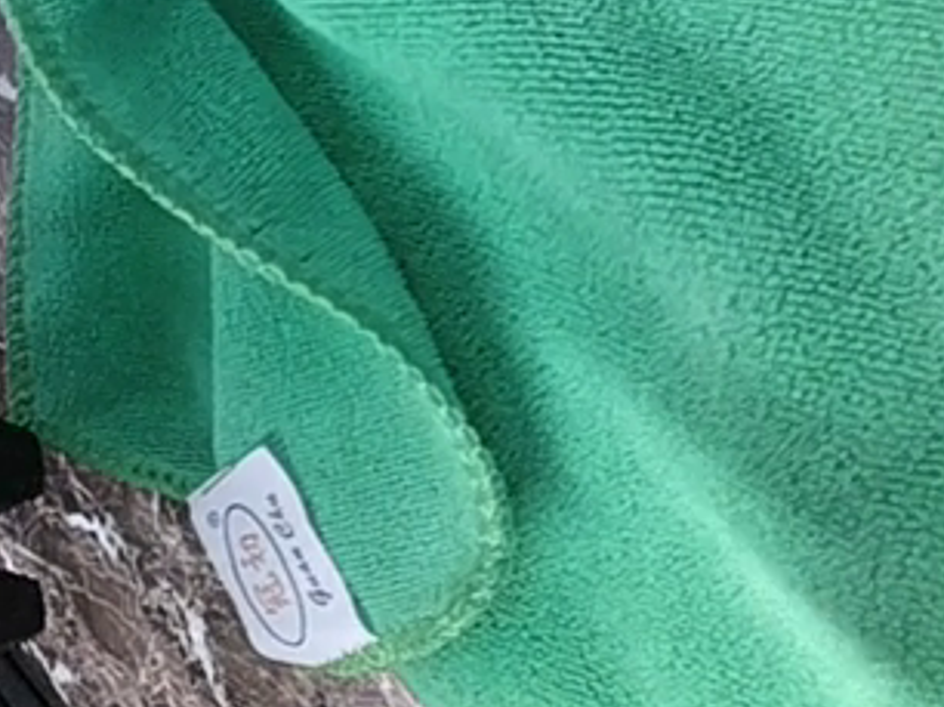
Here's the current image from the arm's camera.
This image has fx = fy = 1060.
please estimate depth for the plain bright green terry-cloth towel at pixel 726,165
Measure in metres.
The depth is 0.110 metres.

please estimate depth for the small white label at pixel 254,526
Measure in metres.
The depth is 0.163 metres.

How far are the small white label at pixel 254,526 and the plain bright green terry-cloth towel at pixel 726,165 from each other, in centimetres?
That's roughly 9.3 centimetres.

